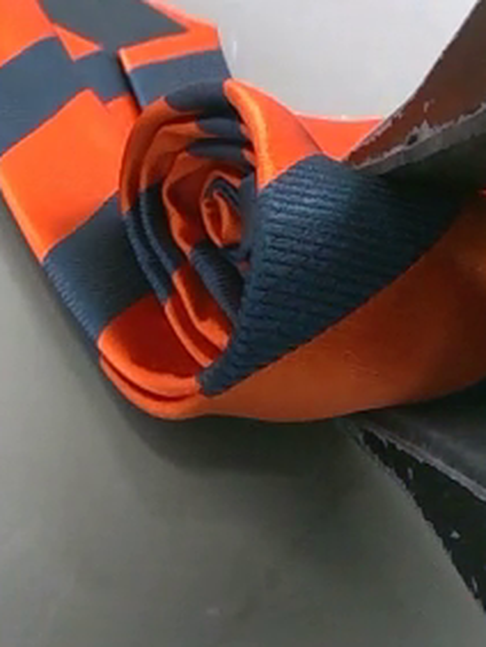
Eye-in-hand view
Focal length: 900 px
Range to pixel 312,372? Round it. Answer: 12 cm
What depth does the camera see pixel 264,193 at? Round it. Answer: 12 cm
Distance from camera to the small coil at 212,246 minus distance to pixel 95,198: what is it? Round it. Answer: -3 cm
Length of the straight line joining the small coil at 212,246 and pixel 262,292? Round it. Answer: 4 cm
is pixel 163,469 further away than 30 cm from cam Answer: No
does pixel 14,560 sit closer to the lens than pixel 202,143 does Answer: Yes
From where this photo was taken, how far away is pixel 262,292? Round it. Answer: 12 cm
